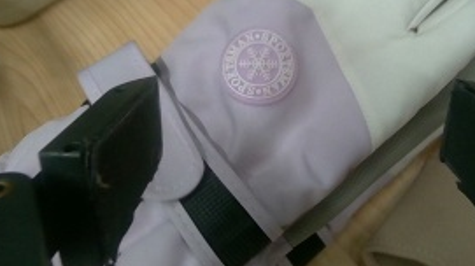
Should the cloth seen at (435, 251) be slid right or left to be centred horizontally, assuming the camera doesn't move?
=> left
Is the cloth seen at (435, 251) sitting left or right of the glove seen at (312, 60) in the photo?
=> right
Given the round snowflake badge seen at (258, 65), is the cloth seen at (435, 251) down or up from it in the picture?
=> down
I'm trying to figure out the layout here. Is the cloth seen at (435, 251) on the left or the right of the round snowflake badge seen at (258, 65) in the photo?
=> right
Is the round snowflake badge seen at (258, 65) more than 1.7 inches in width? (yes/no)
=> No
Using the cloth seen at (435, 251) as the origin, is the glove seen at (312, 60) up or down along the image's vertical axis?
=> up
